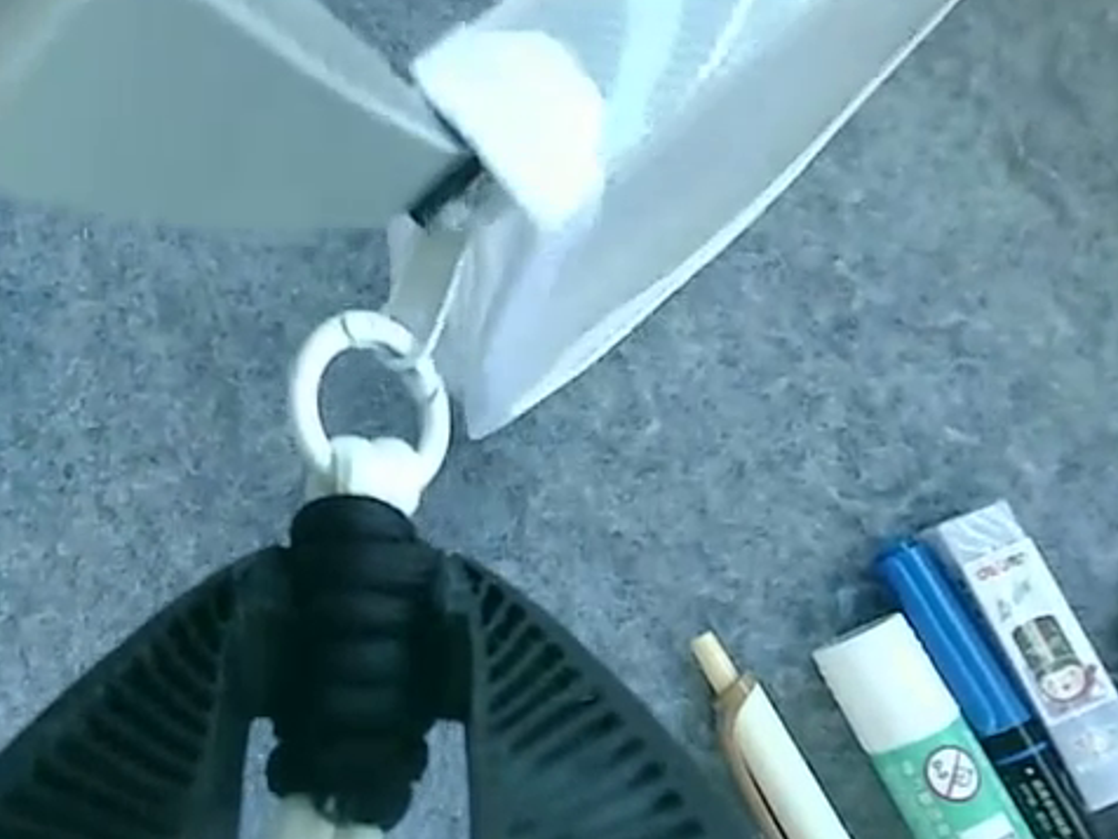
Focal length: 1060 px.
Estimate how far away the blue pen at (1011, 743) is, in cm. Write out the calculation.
True size ≈ 1.2 cm
Opposite edges: (989, 757), (1039, 727)
Size in the image = sqrt((1039 - 989)^2 + (757 - 727)^2) = 58 px
Depth = focal length * true size / size in the image = 1060 * 1.2 / 58 = 21.9 cm
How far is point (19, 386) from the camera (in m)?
0.238
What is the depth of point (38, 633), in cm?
22.1
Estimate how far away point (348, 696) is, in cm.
11.4
